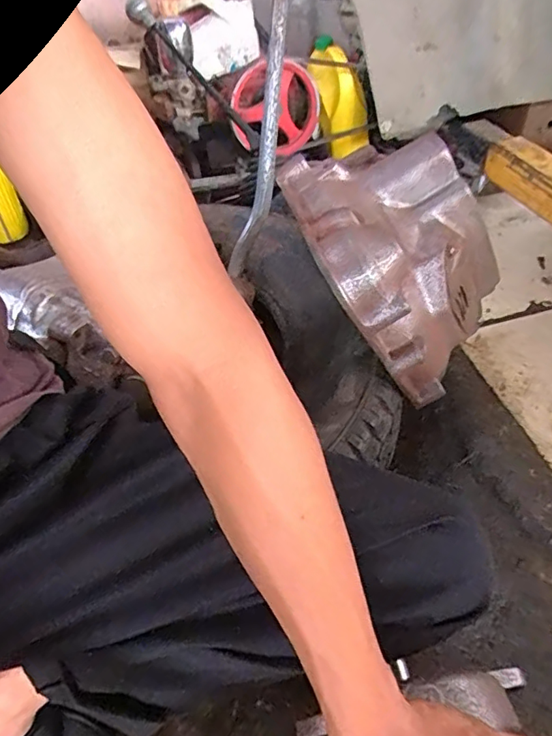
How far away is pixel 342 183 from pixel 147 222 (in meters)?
0.417

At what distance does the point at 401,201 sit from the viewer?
59.3 centimetres

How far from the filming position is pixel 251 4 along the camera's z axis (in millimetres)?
1155

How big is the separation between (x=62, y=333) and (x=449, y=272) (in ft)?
1.407

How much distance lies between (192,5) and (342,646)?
1.256 metres

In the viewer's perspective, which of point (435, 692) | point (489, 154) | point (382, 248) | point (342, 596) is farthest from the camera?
point (489, 154)

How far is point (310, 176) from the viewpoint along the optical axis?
60.9cm

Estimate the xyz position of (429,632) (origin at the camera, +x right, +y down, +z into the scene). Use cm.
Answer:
(11.2, 19.3, 38.1)

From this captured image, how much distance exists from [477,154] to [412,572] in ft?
3.196

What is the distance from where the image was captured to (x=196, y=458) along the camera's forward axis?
27.8cm

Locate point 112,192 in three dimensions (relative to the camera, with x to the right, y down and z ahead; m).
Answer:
(-0.071, -0.076, 0.226)

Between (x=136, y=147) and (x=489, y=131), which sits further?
(x=489, y=131)

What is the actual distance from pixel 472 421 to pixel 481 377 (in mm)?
124

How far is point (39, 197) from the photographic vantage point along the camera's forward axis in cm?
22.6

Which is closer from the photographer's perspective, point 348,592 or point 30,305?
point 348,592

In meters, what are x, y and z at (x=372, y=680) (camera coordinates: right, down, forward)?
(0.055, 0.179, 0.298)

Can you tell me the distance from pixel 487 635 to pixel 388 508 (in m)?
0.274

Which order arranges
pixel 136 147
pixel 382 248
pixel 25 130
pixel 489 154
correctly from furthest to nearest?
pixel 489 154, pixel 382 248, pixel 136 147, pixel 25 130

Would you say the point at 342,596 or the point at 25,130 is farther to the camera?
the point at 342,596

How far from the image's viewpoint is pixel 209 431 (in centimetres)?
26.1

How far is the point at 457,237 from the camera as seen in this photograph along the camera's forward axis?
1.996ft

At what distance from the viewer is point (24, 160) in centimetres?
21.9

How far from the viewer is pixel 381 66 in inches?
42.41
